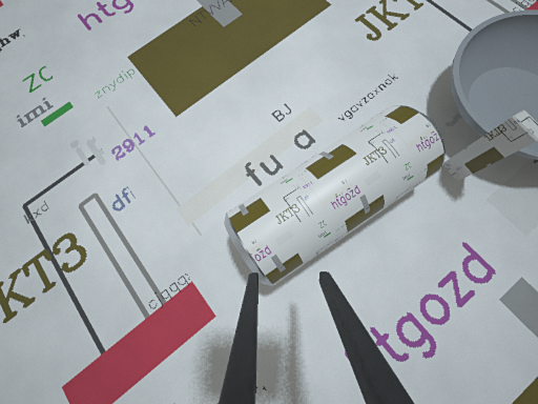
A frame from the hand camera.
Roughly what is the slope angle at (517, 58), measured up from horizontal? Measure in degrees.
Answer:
36
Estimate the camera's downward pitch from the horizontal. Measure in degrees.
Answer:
75
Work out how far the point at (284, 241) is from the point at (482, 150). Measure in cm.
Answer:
13.5
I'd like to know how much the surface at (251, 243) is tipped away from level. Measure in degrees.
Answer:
5
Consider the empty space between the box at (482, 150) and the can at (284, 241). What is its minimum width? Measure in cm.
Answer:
2.2
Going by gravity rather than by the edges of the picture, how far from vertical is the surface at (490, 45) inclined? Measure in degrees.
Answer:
45
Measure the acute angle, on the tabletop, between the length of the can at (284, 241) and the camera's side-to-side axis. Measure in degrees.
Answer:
33
